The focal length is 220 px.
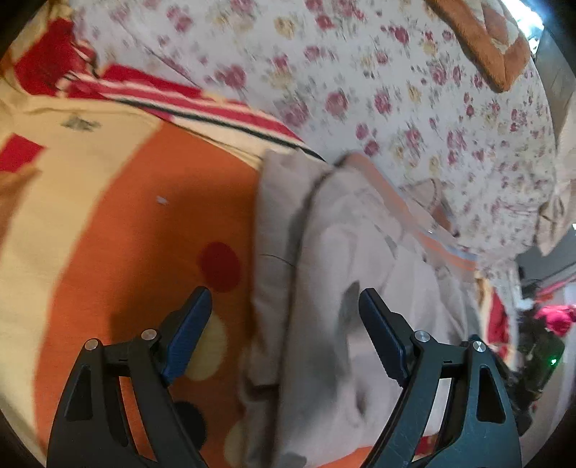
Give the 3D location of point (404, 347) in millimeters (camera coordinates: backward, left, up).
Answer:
(-66, -44, -41)

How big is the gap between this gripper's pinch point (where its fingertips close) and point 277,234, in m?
0.04

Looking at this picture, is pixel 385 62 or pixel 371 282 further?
pixel 385 62

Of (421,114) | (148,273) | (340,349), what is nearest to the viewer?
(340,349)

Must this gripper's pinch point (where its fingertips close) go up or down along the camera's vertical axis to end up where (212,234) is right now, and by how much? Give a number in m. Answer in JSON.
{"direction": "up", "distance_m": 0.036}

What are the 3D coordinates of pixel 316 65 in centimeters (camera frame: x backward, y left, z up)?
(-18.1, -3.3, 17.9)

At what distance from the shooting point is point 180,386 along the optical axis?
8.8 cm

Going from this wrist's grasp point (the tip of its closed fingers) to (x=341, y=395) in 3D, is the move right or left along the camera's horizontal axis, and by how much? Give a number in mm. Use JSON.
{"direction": "right", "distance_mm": 25}

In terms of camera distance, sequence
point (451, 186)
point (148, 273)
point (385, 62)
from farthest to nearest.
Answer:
point (451, 186), point (385, 62), point (148, 273)

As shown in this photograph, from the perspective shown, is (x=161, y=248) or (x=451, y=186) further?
(x=451, y=186)

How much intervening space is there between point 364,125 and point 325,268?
19.6 cm

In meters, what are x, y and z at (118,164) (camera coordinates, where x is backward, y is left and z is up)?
(-0.124, 0.123, 0.053)

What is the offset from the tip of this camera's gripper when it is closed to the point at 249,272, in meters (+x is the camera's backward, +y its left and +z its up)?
(-0.016, 0.024, 0.011)

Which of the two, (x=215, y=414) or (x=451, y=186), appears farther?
(x=451, y=186)

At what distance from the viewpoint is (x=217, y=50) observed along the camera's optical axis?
0.16 metres

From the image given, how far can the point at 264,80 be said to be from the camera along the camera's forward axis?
7.33 inches

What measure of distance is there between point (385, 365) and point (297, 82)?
24.3 centimetres

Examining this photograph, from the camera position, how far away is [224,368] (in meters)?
0.11

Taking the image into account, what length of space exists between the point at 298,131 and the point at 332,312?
0.20m

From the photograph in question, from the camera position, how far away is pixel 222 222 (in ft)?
0.51

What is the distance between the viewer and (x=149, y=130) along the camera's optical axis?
0.500 ft

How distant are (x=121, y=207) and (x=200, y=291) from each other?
78 mm

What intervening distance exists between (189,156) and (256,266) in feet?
0.37

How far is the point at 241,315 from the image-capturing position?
5.08 inches

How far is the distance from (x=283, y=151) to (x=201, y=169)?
0.09 meters

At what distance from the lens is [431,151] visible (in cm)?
24.4

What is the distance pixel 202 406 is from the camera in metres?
0.09
